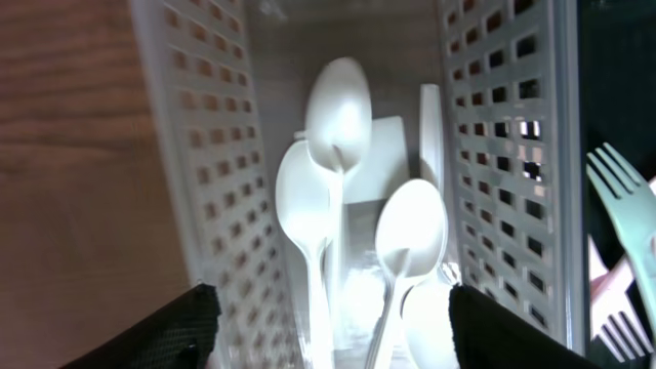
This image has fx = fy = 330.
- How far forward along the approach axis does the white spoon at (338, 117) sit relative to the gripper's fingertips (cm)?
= 11.2
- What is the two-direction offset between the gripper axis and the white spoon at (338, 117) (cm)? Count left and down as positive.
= (-0.5, -2.4)
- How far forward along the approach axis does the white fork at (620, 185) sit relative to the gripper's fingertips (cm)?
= 8.1
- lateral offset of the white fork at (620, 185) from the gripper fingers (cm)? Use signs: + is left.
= -14.9
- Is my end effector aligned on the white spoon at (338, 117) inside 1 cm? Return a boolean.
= False
